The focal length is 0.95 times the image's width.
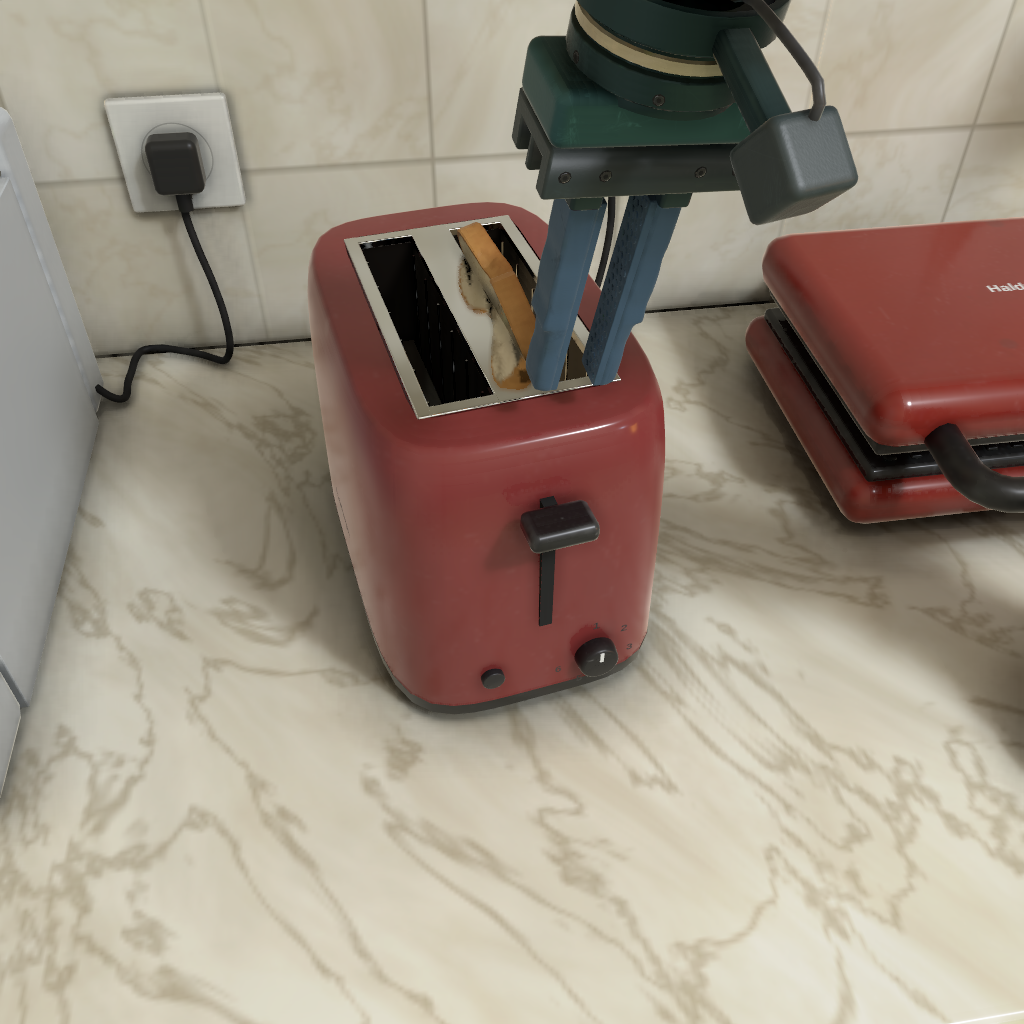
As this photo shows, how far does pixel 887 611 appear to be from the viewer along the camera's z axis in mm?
623

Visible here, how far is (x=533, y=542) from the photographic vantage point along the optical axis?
441mm

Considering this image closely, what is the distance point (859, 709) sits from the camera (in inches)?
22.37

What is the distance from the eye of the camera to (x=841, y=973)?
0.460 m

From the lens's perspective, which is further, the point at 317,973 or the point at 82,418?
the point at 82,418

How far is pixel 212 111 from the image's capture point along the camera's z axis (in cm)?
69.8

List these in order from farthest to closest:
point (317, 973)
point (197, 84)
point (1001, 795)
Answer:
point (197, 84) → point (1001, 795) → point (317, 973)

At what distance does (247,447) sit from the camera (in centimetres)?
74.0

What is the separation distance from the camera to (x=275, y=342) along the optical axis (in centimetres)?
85.0

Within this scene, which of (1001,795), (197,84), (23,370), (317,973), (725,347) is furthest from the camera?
(725,347)

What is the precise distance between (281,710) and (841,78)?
63.2 cm

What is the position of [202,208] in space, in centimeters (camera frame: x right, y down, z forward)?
(-24.0, -23.5, 75.5)

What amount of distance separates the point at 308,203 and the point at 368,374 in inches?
13.48

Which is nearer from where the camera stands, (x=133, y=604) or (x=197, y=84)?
(x=133, y=604)

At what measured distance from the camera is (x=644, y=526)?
0.505 metres

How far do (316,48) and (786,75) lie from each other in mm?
357

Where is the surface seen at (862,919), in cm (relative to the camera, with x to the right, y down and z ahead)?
(17.2, 20.0, 47.8)

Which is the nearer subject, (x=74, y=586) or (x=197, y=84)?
(x=74, y=586)

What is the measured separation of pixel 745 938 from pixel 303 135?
61.4 cm

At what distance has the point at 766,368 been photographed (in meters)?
0.762

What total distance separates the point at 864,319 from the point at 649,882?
0.391m

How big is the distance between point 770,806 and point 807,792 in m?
0.023

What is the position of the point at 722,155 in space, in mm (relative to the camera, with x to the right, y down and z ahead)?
(75, -126, 344)
